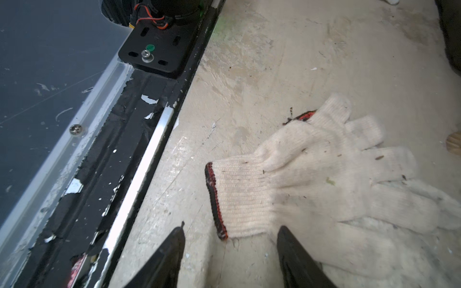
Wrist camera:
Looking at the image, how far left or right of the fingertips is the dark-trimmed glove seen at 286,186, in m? right by 0.054 m
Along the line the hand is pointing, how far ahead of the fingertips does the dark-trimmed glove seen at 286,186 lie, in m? 0.060 m
